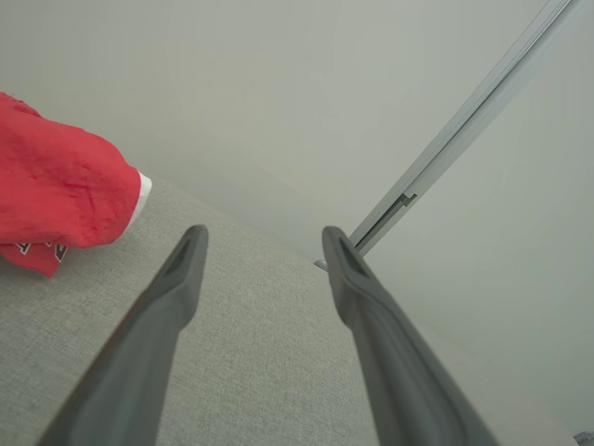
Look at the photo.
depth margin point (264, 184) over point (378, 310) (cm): 63
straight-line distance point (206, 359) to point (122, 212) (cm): 13
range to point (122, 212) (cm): 21
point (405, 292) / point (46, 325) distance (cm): 79
